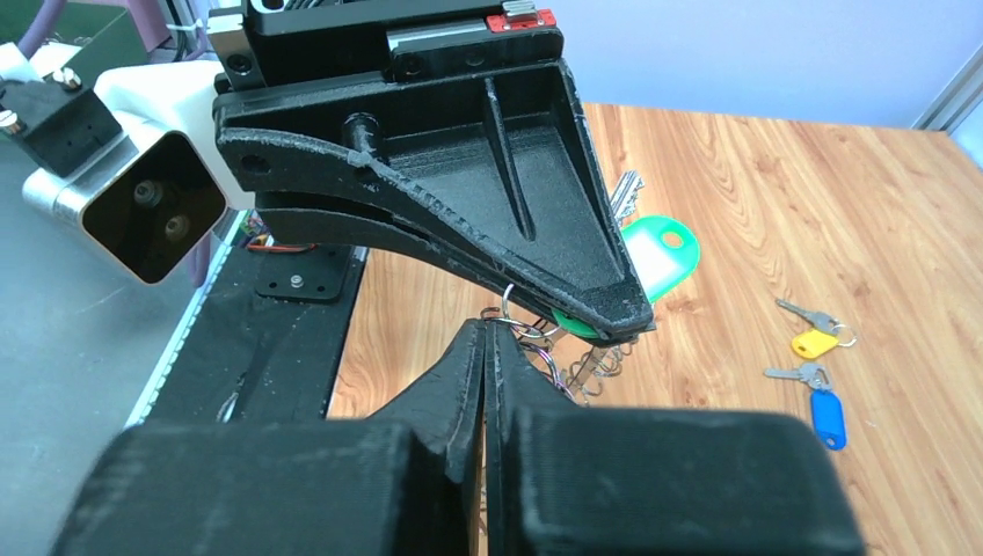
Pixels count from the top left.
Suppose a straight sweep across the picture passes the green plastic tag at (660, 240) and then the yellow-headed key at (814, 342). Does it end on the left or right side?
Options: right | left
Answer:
right
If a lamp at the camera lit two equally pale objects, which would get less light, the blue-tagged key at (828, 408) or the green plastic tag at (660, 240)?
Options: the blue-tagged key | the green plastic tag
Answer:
the blue-tagged key
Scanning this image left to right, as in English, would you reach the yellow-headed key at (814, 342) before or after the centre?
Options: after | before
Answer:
after
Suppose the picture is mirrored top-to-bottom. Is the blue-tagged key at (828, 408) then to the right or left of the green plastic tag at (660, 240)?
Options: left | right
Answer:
right
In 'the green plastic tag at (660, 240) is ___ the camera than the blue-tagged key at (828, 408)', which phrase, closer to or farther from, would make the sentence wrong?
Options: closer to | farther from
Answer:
farther from
